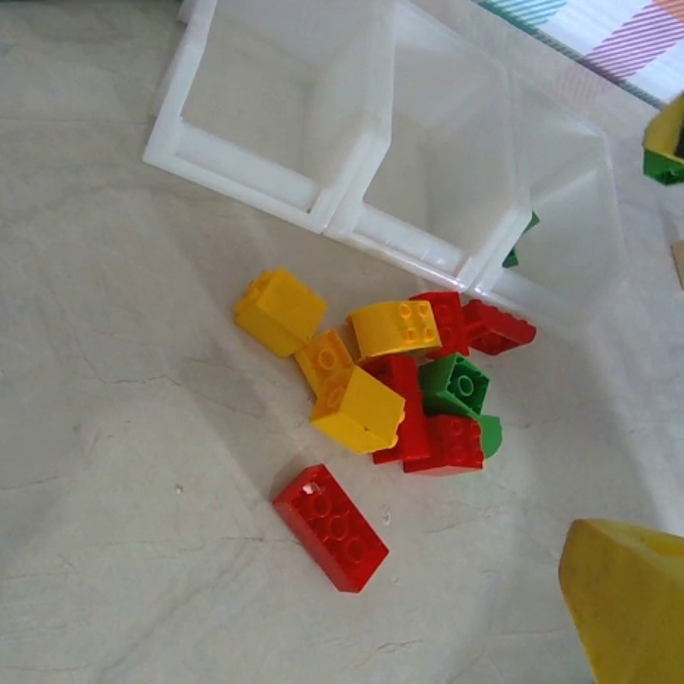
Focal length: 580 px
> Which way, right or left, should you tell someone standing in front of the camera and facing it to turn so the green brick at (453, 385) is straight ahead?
left
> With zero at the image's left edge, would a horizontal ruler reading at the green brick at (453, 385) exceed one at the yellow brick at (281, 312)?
yes
